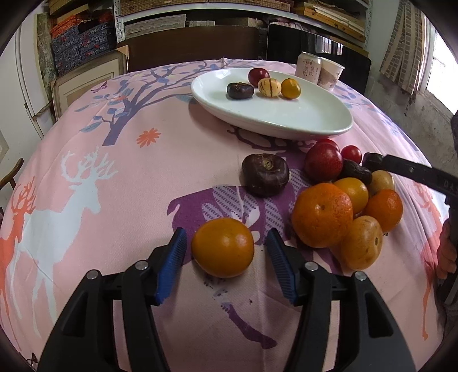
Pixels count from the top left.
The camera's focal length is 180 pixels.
Estimate the orange fruit at [222, 247]'s real width, not how big it looks in the image. (Unit: centimeters) No need to be exact. 4
The dark chair at [200, 47] or the dark chestnut-like fruit at [240, 90]: which one is nearer the camera? dark chestnut-like fruit
Which is the more distant of the orange fruit at [222, 247] and the small orange at [290, 89]? small orange
How far off is the striped yellow fruit at [268, 88] from whoever took this picture? (Unit: centimeters) No need to be exact. 25
The white oval plate at [300, 120] or the red plum at [258, 76], which one's closer? white oval plate
